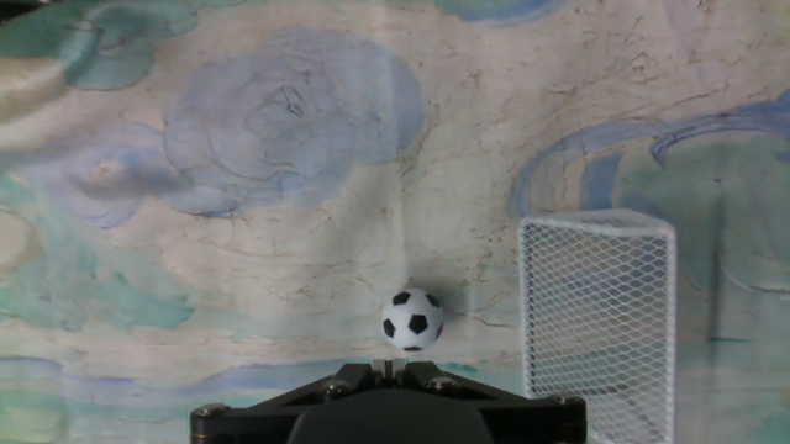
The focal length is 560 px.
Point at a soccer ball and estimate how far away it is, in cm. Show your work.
Position in the image: (412, 316)
Opposite edges: (412, 289), (412, 350)
Span in the image = 350 - 289 = 61 px
Actual span ~ 3.3 cm
Distance = focal length * actual span / span in the image = 560 * 3.3 / 61 = 30.3 cm
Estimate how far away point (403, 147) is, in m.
0.317
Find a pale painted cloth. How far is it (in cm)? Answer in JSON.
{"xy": [280, 158], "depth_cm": 32.0}
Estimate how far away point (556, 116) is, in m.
0.313
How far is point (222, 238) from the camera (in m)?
0.325
